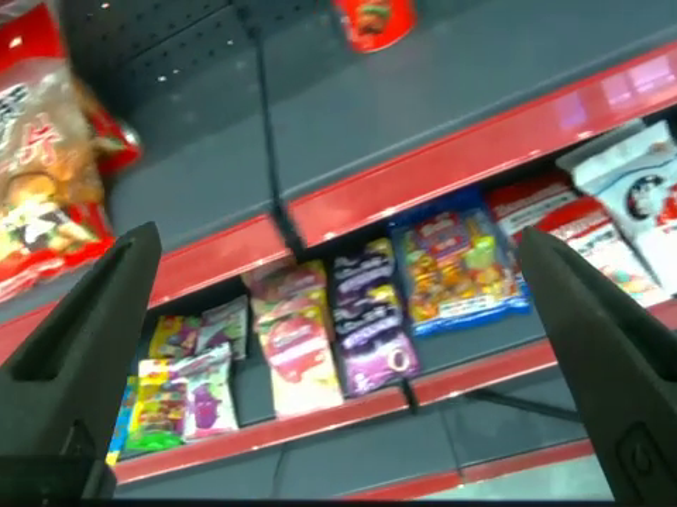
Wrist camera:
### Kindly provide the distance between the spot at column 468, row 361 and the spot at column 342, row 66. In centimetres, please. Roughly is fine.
43

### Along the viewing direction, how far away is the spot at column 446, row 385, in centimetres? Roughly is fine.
68

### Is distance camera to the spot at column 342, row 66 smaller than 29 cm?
nope

